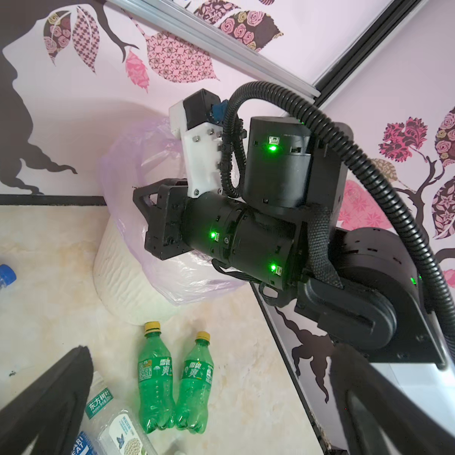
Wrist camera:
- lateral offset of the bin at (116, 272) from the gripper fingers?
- Should be 14.7 cm to the left.
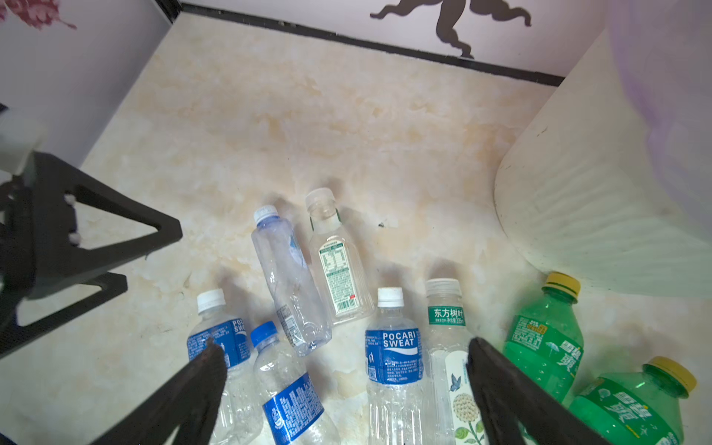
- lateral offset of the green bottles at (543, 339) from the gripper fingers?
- Should be 20.2 cm to the right.
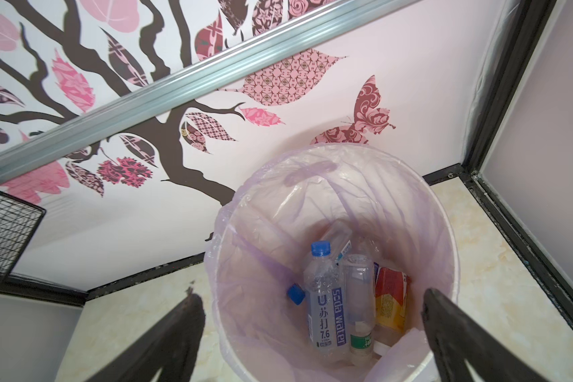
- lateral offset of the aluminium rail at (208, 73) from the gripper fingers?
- Should be 13.5 cm to the left.
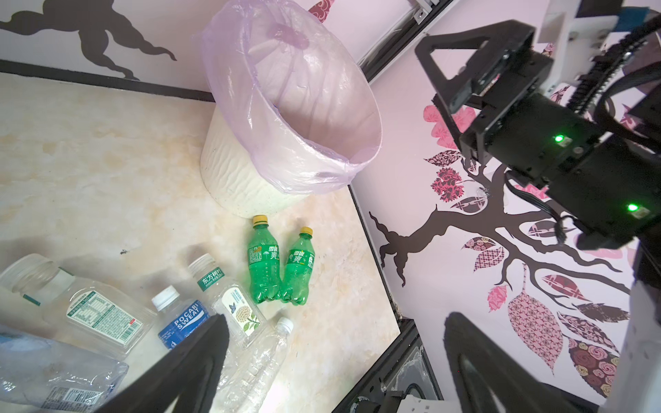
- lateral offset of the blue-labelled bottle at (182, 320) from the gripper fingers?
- Should be 21.7 cm to the left.
